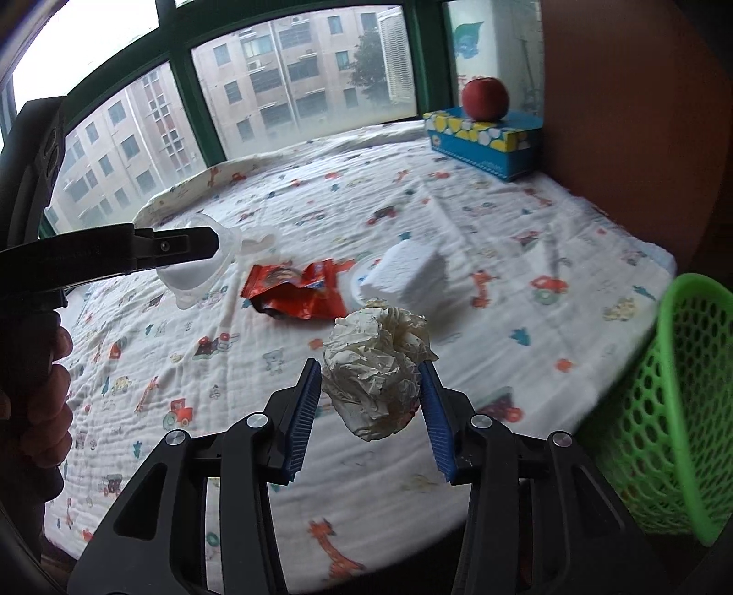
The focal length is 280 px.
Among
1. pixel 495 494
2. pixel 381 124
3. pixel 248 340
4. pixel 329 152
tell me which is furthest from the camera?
pixel 381 124

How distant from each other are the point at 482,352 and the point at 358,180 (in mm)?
381

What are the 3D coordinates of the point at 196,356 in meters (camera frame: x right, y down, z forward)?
(-0.179, 0.064, 0.251)

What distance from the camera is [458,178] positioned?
1.352 ft

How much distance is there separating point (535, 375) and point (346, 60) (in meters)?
0.78

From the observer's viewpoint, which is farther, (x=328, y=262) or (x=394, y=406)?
(x=328, y=262)

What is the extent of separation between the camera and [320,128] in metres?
0.65

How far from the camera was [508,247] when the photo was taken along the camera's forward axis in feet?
0.92

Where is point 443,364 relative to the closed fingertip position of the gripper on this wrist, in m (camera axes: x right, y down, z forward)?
(0.055, 0.015, 0.074)

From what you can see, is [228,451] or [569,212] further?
[569,212]

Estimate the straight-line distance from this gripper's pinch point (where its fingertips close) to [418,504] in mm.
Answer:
94

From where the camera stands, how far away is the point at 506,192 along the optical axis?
1.194ft

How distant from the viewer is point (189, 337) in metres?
0.28

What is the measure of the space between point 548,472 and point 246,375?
237 millimetres

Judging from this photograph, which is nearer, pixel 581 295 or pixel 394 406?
pixel 394 406

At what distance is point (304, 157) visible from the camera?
60.5cm

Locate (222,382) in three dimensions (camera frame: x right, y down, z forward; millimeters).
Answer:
(-134, 80, 227)

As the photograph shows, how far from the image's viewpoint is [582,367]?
0.17 meters

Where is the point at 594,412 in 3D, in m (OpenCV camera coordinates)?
(0.163, 0.084, 0.142)

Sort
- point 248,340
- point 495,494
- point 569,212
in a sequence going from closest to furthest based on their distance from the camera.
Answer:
point 495,494
point 248,340
point 569,212

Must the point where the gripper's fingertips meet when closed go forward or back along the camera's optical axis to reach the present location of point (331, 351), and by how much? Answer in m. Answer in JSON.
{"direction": "back", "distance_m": 0.024}

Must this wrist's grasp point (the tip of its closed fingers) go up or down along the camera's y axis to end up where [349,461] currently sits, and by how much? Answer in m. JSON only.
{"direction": "down", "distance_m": 0.073}

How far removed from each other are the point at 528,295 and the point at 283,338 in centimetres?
23.0

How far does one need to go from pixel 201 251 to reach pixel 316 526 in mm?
180

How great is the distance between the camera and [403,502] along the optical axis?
137mm

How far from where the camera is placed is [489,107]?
35.3cm

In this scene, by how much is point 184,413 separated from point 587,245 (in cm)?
46.3
